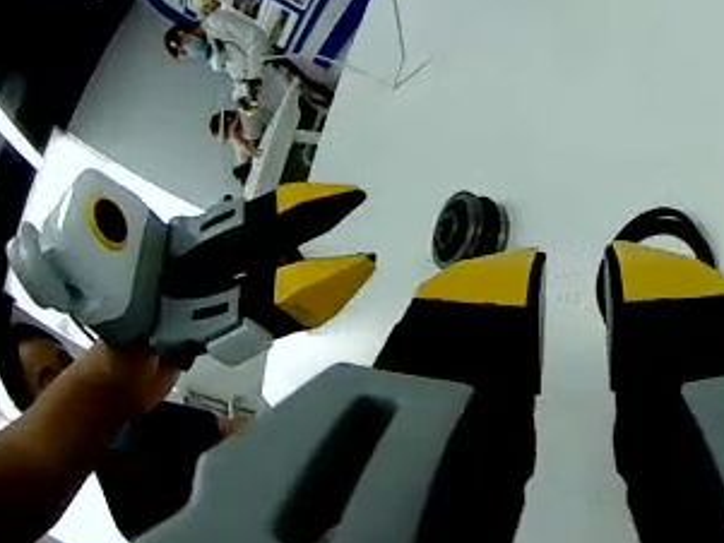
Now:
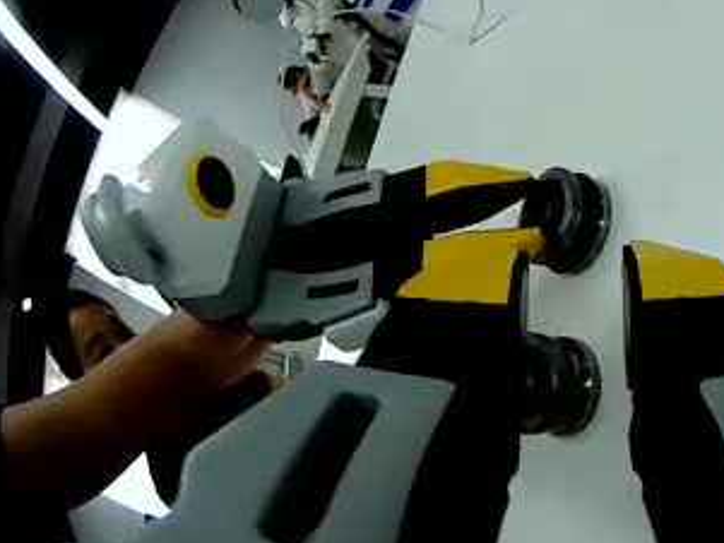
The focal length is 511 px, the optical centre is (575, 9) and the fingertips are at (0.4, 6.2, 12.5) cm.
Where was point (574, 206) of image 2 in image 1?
[476, 222]
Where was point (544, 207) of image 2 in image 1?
[452, 223]
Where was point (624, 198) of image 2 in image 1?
[521, 215]
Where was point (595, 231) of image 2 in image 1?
[494, 244]
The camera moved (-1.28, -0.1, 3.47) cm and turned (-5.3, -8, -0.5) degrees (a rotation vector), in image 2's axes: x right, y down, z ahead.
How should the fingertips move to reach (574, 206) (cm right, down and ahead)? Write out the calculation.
Match in image 1: (476, 222)
Lens distortion: too large to triangulate
Depth by eye ~ 18.1 cm
Right of the camera ~ 0.0 cm
Down from the camera ~ 7.4 cm
Offset = (right, down, depth) - fingertips = (0.0, 7.4, 18.1) - (0.4, 6.2, 12.5) = (-0.4, 1.2, 5.6) cm
If I closed now, would that point be between the fingertips? no
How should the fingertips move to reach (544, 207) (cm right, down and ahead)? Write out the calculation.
Match in image 1: (452, 223)
Lens distortion: too large to triangulate
Depth by eye ~ 18.9 cm
Right of the camera ~ -1.2 cm
Down from the camera ~ 7.8 cm
Offset = (right, down, depth) - fingertips = (-1.2, 7.8, 18.9) - (0.4, 6.2, 12.5) = (-1.6, 1.6, 6.4) cm
If I closed now, would that point be between the fingertips? no
